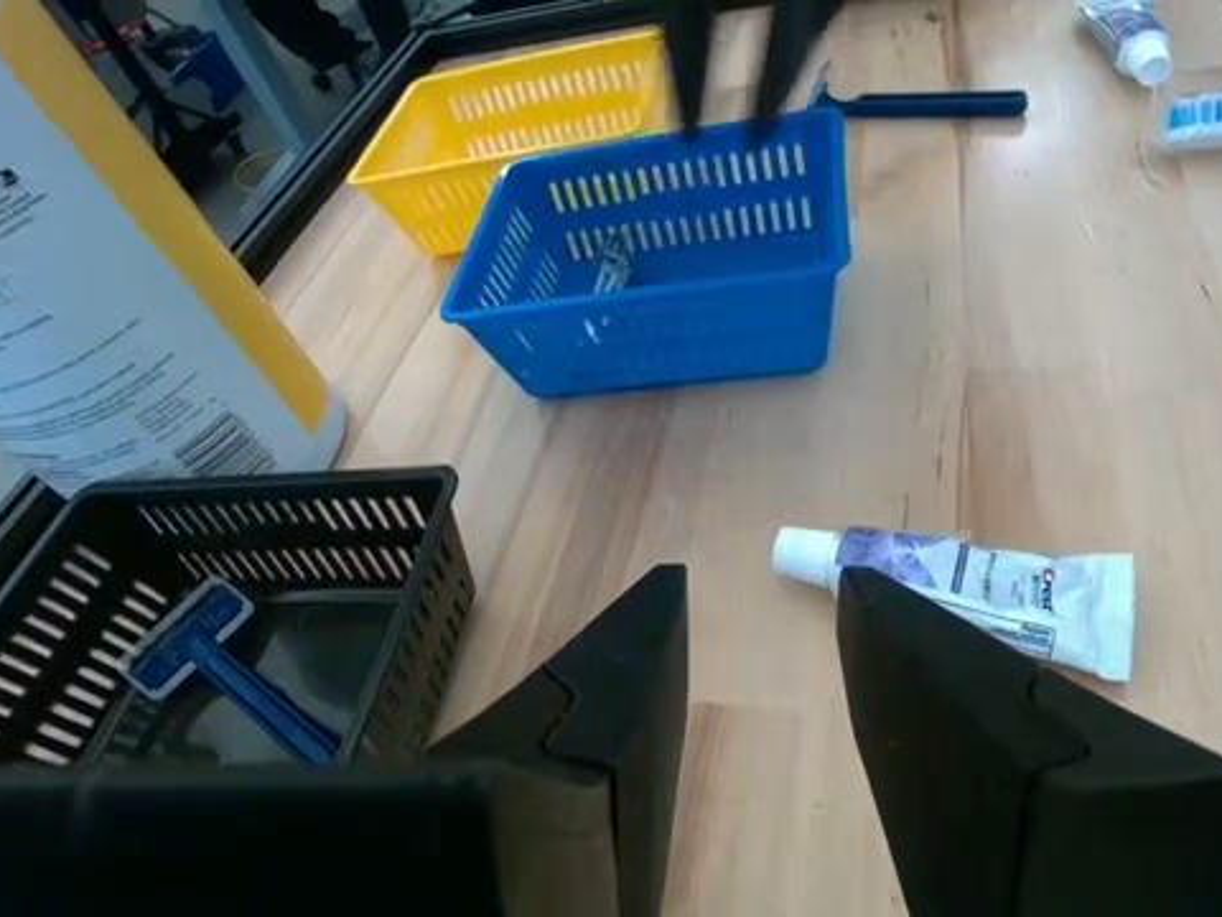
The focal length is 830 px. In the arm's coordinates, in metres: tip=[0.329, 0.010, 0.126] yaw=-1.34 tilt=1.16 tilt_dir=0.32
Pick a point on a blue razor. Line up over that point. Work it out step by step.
Blue razor: pixel (215, 648)
Going straight down, the gripper lands: below the picture
Offset right in the picture ≈ -0.201 m
Offset up in the picture ≈ 0.093 m
Picture right, in the arm's axes = (cos(yaw), sin(yaw)) = (cos(-1.34), sin(-1.34)) = (0.229, -0.973)
Picture up, in the arm's axes = (-sin(yaw), cos(yaw)) = (0.973, 0.229)
Move = offset right · picture right + offset up · picture up = -0.201 · (0.229, -0.973) + 0.093 · (0.973, 0.229) = (0.044, 0.217) m
Goal = tip + move = (0.329, 0.010) + (0.044, 0.217) = (0.373, 0.227) m
Length of the move = √(0.044² + 0.217²) = 0.221 m
Lined up to begin with (within 0.02 m)? 0.221 ≥ 0.02, so no
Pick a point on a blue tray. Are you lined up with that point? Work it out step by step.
Blue tray: pixel (655, 255)
Going straight down, the gripper lands: below the picture
Offset right in the picture ≈ -0.049 m
Offset up in the picture ≈ 0.286 m
Picture right, in the arm's axes = (cos(yaw), sin(yaw)) = (cos(-1.34), sin(-1.34)) = (0.229, -0.973)
Picture up, in the arm's axes = (-sin(yaw), cos(yaw)) = (0.973, 0.229)
Move = offset right · picture right + offset up · picture up = -0.049 · (0.229, -0.973) + 0.286 · (0.973, 0.229) = (0.267, 0.113) m
Goal = tip + move = (0.329, 0.010) + (0.267, 0.113) = (0.596, 0.123) m
Length of the move = √(0.267² + 0.113²) = 0.290 m
Lined up (within 0.02 m)? 0.290 ≥ 0.02, so no
